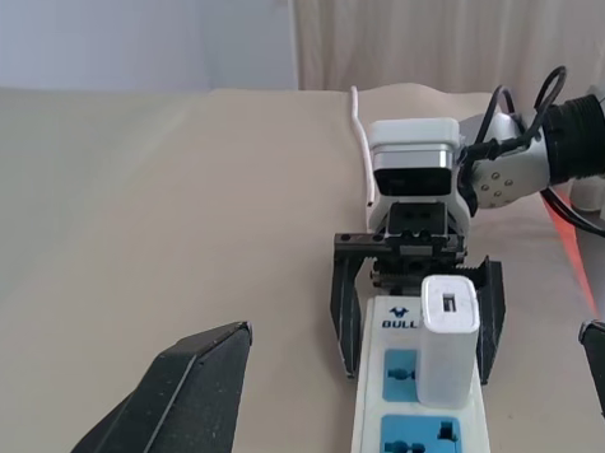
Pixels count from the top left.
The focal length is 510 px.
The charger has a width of 0.022 m.
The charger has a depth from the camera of 0.202 m.
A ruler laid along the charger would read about 0.057 m.
